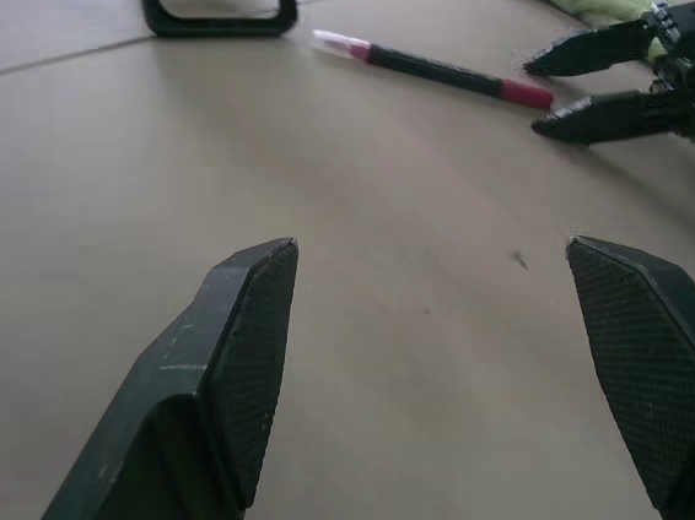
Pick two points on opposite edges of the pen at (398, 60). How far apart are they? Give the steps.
Actual span ≈ 14.1 cm
Opposite edges: (314, 38), (551, 101)
Span in the image = sqrt((551 - 314)^2 + (101 - 38)^2) = 245 px
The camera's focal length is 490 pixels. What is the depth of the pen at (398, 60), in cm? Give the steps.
Distance from the camera = focal length * actual span / span in the image = 490 * 14.1 / 245 = 28.2 cm
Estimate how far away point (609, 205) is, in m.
0.239
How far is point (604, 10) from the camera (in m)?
0.372
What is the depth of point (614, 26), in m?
0.286
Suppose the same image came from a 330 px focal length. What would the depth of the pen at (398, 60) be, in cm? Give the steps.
Distance from the camera = focal length * actual span / span in the image = 330 * 14.1 / 245 = 19.0 cm
